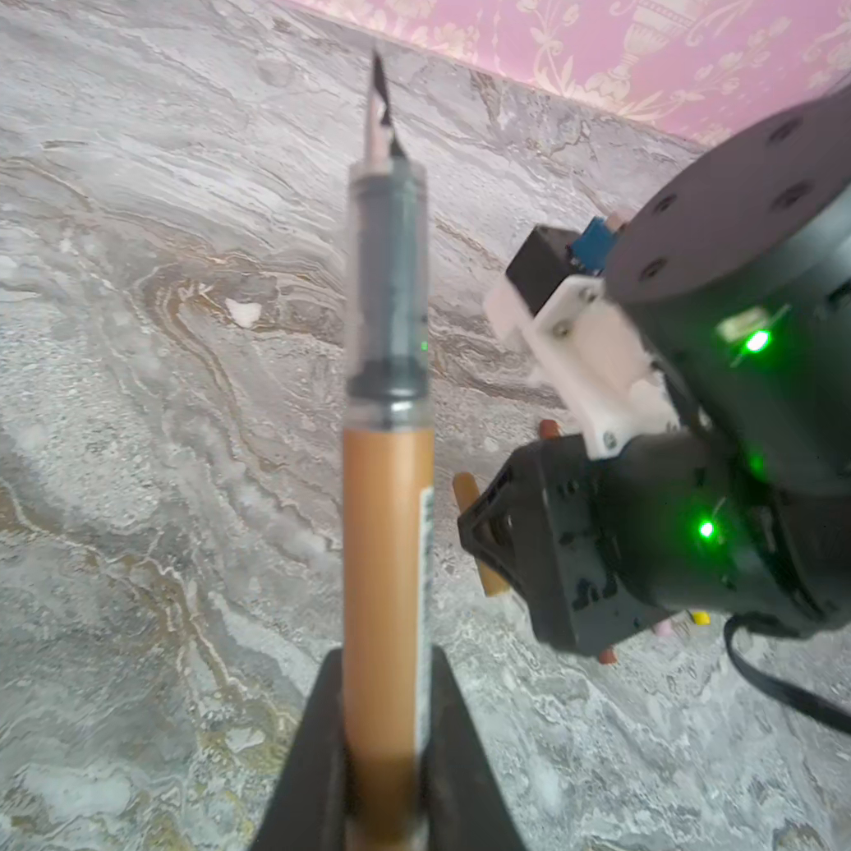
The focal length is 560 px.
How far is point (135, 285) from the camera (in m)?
0.317
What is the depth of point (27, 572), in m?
0.235
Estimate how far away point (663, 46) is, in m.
0.641
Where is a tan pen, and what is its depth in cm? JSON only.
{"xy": [387, 447], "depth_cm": 6.8}
